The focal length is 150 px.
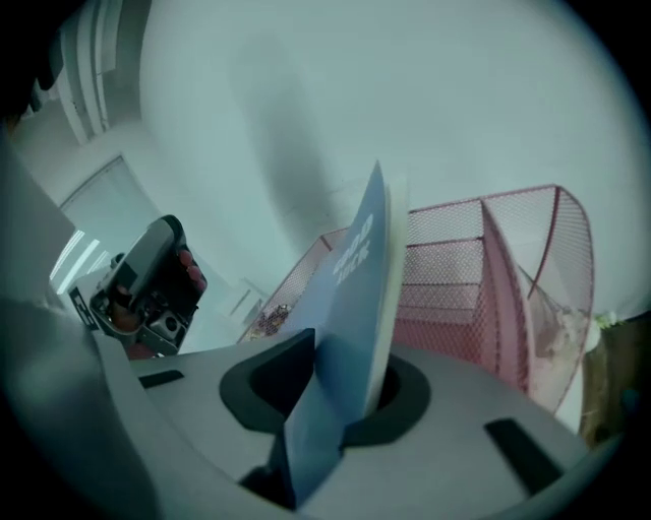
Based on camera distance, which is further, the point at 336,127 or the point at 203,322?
the point at 203,322

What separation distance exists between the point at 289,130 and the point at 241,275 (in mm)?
1052

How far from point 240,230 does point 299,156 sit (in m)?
0.547

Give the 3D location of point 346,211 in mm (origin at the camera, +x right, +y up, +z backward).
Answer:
(68, 144, -471)

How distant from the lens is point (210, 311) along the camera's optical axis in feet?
3.179

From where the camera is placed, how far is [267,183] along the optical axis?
0.529m

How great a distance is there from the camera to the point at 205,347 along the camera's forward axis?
2.918 feet

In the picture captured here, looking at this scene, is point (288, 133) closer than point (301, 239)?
Yes

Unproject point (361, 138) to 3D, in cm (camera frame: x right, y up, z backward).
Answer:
(8.8, 28.4, -30.9)

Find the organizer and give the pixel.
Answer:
(478, 273)

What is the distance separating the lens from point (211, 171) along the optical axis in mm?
585

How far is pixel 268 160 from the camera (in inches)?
18.03

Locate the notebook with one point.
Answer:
[361,273]

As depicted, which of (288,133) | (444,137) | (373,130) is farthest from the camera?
(288,133)

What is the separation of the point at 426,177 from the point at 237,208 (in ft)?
2.506

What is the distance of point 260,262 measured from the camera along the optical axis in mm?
915

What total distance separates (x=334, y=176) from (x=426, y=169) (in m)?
0.242

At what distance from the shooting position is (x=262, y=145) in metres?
0.422

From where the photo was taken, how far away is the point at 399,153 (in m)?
0.296
